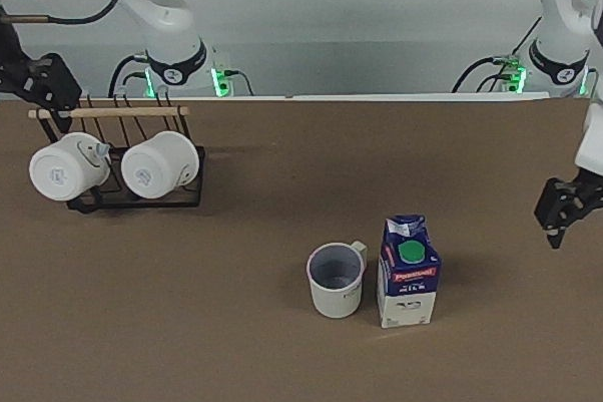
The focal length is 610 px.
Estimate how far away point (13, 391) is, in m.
0.885
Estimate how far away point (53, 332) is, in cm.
94.1
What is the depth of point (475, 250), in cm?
104.5
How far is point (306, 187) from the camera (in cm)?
111.3
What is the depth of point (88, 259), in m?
1.016
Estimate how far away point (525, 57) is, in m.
1.372
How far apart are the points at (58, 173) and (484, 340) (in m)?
0.704
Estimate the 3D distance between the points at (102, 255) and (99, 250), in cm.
1.3
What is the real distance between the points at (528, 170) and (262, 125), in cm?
51.8
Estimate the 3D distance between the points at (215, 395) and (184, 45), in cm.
71.3
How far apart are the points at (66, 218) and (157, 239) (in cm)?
17.0
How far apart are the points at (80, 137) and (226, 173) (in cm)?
25.1
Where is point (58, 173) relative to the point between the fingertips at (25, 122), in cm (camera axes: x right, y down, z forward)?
-8.7, 4.1, 24.4
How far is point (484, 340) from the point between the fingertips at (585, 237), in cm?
26.3
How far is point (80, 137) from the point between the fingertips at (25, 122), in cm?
30.5
